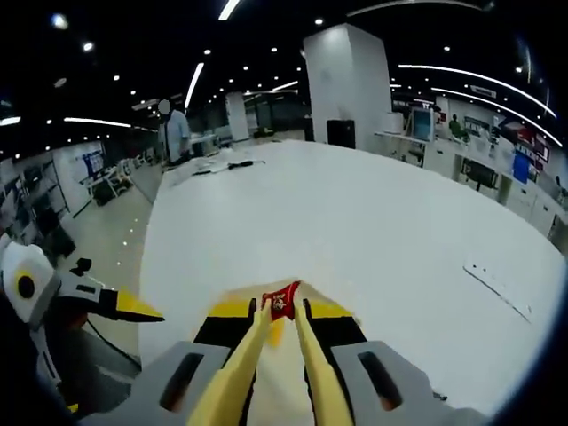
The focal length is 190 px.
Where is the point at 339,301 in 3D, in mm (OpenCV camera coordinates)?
(89, 127, 254)

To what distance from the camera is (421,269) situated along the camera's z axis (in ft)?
0.88

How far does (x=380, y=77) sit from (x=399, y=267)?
3.25 meters

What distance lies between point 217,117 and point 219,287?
5.93 meters

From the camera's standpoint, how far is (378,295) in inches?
9.78

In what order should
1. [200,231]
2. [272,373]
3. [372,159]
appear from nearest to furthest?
1. [272,373]
2. [200,231]
3. [372,159]

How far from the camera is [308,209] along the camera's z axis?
0.50 m

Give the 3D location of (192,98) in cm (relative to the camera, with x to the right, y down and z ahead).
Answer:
(-266.1, -357.1, 438.7)

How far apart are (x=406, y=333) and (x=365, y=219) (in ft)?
0.97

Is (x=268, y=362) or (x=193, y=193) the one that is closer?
(x=268, y=362)

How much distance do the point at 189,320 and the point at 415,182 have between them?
826 millimetres

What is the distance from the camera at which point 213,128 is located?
16.483ft

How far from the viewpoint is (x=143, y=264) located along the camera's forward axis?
0.36m

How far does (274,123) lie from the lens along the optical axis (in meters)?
5.26

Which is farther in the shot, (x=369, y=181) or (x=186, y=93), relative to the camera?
(x=186, y=93)

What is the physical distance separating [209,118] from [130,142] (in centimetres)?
266.4

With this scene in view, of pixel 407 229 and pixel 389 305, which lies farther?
pixel 407 229

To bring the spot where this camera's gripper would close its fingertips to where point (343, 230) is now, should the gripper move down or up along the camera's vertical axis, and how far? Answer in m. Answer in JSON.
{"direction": "up", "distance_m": 0.026}

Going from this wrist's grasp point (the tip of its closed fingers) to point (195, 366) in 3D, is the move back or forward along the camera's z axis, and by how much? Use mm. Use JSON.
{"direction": "back", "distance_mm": 84}

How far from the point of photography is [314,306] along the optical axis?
8.9cm

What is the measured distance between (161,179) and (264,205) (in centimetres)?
93.7

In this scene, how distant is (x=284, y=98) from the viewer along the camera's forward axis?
487.9 cm

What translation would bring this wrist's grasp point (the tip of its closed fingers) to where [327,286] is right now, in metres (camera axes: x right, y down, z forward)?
(0.065, 0.056, 0.155)

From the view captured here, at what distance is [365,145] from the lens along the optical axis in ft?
7.90

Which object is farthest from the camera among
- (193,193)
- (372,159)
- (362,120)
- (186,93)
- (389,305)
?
(186,93)

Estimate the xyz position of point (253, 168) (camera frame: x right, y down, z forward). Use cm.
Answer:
(-13.9, -25.2, 93.6)

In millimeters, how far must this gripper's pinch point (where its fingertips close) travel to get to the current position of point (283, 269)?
204
